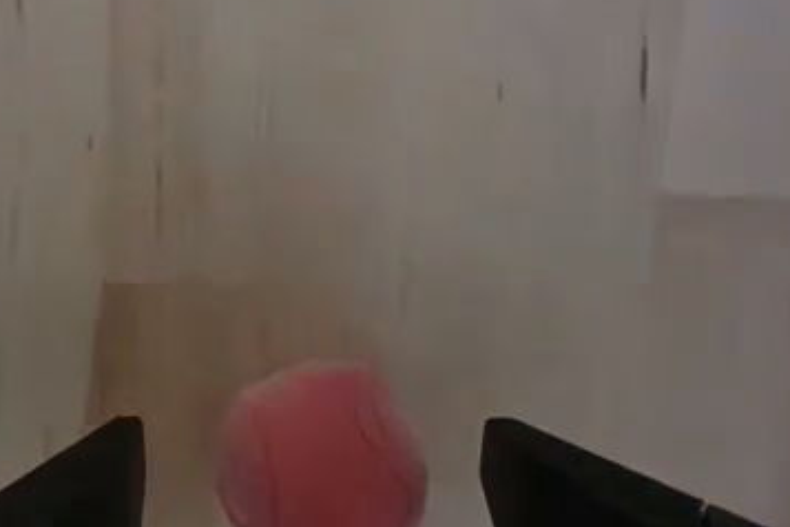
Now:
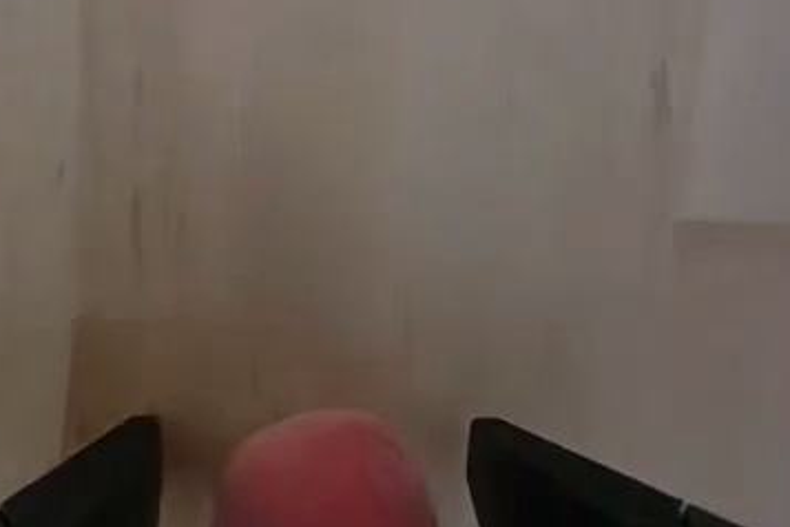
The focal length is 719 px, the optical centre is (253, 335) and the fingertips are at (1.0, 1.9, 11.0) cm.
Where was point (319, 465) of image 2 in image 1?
[321, 412]
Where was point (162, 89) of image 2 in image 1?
[183, 74]
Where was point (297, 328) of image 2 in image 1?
[302, 294]
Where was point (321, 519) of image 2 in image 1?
[323, 457]
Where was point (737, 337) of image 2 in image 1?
[714, 305]
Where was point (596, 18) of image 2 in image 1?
[582, 15]
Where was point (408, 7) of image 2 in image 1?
[409, 5]
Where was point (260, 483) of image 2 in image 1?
[267, 428]
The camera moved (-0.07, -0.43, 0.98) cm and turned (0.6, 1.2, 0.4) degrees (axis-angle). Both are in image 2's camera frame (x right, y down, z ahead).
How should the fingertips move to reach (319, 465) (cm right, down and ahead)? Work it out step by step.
Match in image 1: (321, 412)
Lens distortion: small
Without the rotation = (321, 412) rotated by (-0.6, -1.2, -0.4) degrees = (306, 419)
Disparity in y = 419 - 465 = -46 px
Pixels from centre = 419 - 335 = 84 px
Depth = (focal length * move down - pixels from centre * move ahead) / disparity = (719 * (-0.43) - 84 * 0.98) / (-46) = (-309.17 - 82.32) / (-46) = -391.49 / (-46) = 8.5 cm
Right of the camera = (x - centre x) * depth / focal length = (319 - 253) * 8.5 / 719 = 0.8 cm
Down from the camera = (y - centre y) * depth / focal length = (465 - 335) * 8.5 / 719 = 1.5 cm
From the fingertips = (right, down, depth) - fingertips = (0.8, 1.5, 8.5) - (1.0, 1.9, 11.0) = (-0.2, -0.4, -2.5) cm
Between the fingers? maybe
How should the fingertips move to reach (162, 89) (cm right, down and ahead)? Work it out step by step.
Match in image 1: (183, 74)
Lens distortion: small
Without the rotation = (183, 74) rotated by (-0.6, -1.2, -0.4) degrees = (166, 82)
Disparity in y = 82 - 89 = -7 px, too small to triangulate
Depth by eye ~ 9.7 cm
Right of the camera = (x - centre x) * depth / focal length = (162 - 253) * 9.7 / 719 = -1.2 cm
Down from the camera = (y - centre y) * depth / focal length = (89 - 335) * 9.7 / 719 = -3.3 cm
From the fingertips = (right, down, depth) - fingertips = (-1.2, -3.3, 9.7) - (1.0, 1.9, 11.0) = (-2.2, -5.2, -1.3) cm
Between the fingers? no
